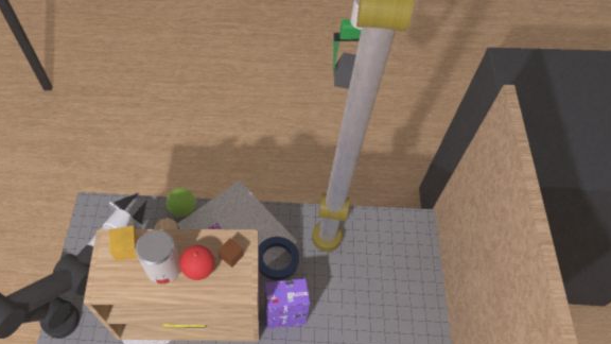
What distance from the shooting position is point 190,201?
4.616 feet

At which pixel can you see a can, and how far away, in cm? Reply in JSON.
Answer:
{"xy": [158, 256], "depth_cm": 96.5}

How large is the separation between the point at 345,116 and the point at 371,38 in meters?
0.208

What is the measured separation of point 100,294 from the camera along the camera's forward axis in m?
1.028

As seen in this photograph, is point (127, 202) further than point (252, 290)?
Yes

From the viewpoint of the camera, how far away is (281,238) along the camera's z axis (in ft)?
4.622

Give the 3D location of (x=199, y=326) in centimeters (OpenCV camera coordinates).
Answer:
(-25.7, 37.8, 126.7)

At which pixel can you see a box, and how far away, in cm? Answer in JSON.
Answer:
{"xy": [286, 303], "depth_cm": 117.1}

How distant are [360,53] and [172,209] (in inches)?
31.33

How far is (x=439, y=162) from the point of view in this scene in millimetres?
2346

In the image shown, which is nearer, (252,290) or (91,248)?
(252,290)

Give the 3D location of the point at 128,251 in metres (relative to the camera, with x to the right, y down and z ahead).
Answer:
(-0.358, 0.161, 1.041)

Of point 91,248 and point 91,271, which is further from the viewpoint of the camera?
point 91,248

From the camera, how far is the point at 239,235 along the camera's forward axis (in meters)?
1.120

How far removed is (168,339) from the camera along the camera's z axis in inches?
49.51

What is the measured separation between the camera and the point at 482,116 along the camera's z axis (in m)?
1.892

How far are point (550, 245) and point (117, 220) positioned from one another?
0.930 m

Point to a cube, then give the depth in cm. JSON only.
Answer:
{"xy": [123, 243], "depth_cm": 103.6}

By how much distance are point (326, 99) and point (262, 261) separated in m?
1.701

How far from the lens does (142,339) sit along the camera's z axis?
1256 millimetres
